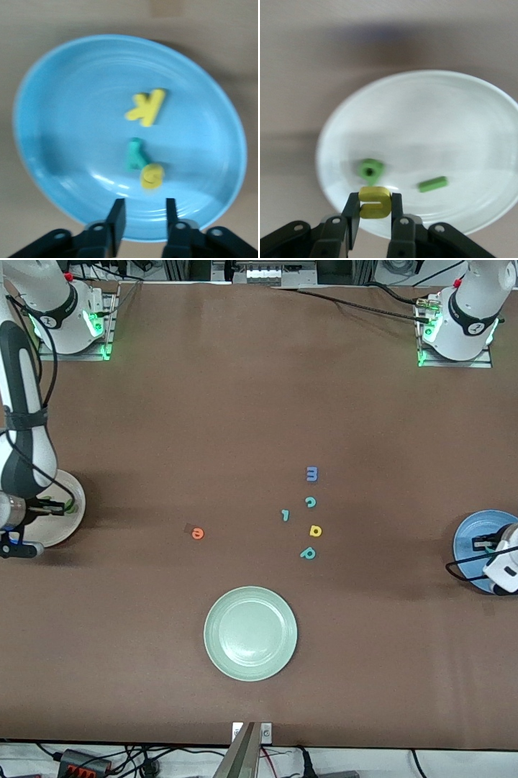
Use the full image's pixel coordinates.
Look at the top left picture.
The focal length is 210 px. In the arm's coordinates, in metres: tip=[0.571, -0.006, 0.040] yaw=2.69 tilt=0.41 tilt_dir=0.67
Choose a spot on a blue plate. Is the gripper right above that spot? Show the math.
Blue plate: at (49, 107)
Going straight down, the gripper lands at: (153, 184)
Gap right in the picture ≈ -0.089 m
Gap up in the picture ≈ 0.070 m
Picture right, in the arm's axes = (cos(yaw), sin(yaw)) = (cos(2.69), sin(2.69)) = (-0.900, 0.436)
Picture up, in the arm's axes = (-sin(yaw), cos(yaw)) = (-0.436, -0.900)
Move = gap right × picture right + gap up × picture up = -0.089 × (-0.900, 0.436) + 0.070 × (-0.436, -0.900) = (0.050, -0.102) m
New position = tip + move = (0.571, -0.006) + (0.050, -0.102) = (0.621, -0.108) m
Length of the move = √(0.050² + (-0.102)²) = 0.114 m
Lined up (within 0.02 m)? 0.114 ≥ 0.02, so no
